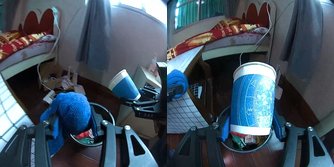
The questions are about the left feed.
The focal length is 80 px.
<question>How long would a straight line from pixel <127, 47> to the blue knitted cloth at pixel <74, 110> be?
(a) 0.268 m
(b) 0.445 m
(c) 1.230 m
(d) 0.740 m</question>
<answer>(d) 0.740 m</answer>
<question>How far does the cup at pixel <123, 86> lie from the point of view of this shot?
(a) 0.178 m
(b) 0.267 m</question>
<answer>(a) 0.178 m</answer>
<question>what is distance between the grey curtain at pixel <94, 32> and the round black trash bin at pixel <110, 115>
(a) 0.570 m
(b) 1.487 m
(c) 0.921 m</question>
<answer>(a) 0.570 m</answer>
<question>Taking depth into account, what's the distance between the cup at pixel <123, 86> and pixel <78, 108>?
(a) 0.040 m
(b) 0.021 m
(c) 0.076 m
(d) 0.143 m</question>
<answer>(d) 0.143 m</answer>
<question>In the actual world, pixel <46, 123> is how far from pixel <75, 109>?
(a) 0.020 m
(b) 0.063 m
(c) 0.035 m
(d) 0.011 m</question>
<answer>(c) 0.035 m</answer>
